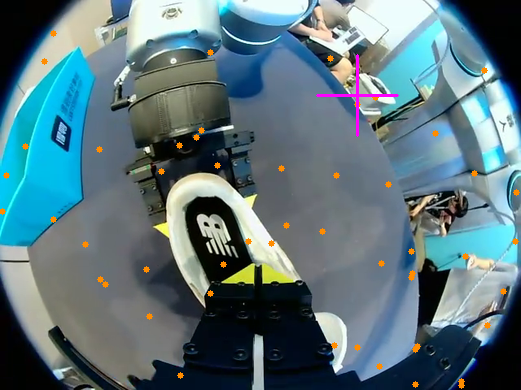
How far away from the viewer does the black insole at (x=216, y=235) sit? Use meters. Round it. 0.19 m
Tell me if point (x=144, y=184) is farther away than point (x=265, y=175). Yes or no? no
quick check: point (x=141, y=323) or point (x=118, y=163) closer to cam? point (x=141, y=323)
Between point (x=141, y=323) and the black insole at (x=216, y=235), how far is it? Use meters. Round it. 0.20 m
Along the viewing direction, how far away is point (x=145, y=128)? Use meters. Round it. 0.07 m
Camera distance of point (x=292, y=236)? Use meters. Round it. 0.25 m
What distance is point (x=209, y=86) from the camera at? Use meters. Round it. 0.08 m
